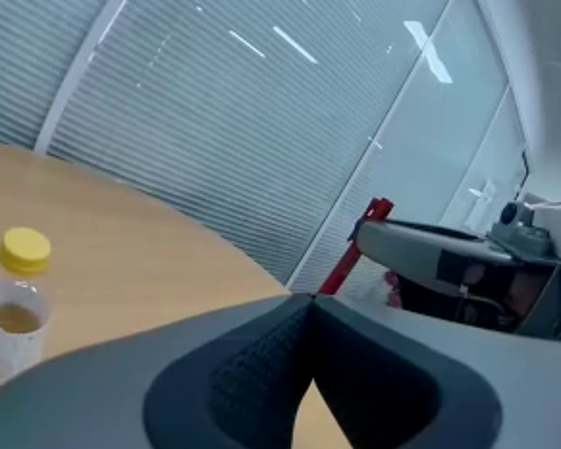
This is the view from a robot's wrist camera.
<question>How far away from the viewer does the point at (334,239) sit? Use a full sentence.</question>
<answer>The depth at the point at (334,239) is 1.46 meters.</answer>
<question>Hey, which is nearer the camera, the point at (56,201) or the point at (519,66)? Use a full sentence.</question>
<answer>From the camera's viewpoint, the closer of the point at (56,201) and the point at (519,66) is the point at (56,201).</answer>
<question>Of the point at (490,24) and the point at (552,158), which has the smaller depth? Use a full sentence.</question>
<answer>Of the point at (490,24) and the point at (552,158), the lower depth value goes to the point at (490,24).</answer>
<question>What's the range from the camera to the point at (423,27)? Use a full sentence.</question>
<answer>Looking through the camera, the point at (423,27) is about 1.04 meters away.</answer>
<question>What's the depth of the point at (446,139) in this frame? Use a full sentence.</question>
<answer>The camera sees the point at (446,139) at a depth of 1.55 meters.</answer>
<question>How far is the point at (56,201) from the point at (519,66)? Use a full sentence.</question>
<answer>Between the point at (56,201) and the point at (519,66), the distance is 2.87 meters.</answer>
